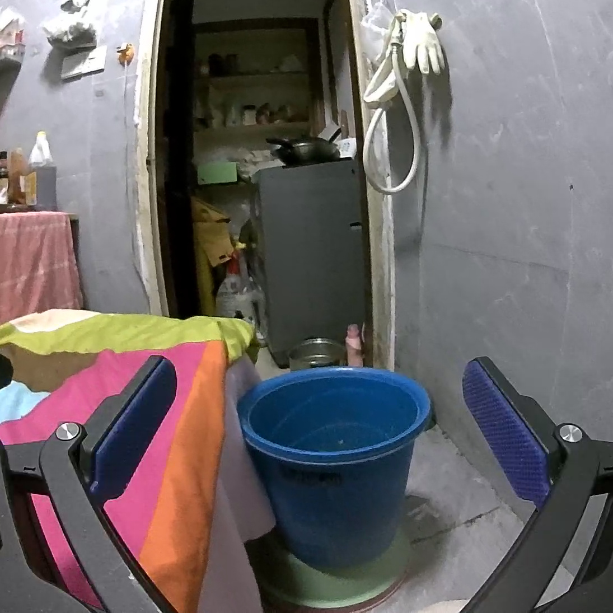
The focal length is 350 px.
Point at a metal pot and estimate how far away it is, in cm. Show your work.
Pixel: (298, 151)
Opposite edges: (272, 151), (339, 150)
Apparent size = √((339 − 272)² + (151 − 150)²) = 67 px
Actual size ≈ 31.9 cm
Depth = focal length × actual size ÷ apparent size = 350 × 31.9 ÷ 67 = 166.6 cm
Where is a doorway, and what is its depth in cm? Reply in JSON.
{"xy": [183, 25], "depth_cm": 151.9}
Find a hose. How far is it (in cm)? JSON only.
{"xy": [397, 48], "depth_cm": 80.9}
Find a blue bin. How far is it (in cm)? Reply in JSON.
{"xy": [329, 437], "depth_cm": 56.4}
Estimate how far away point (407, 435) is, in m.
0.348
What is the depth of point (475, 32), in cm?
59.9
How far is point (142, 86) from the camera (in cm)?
86.4
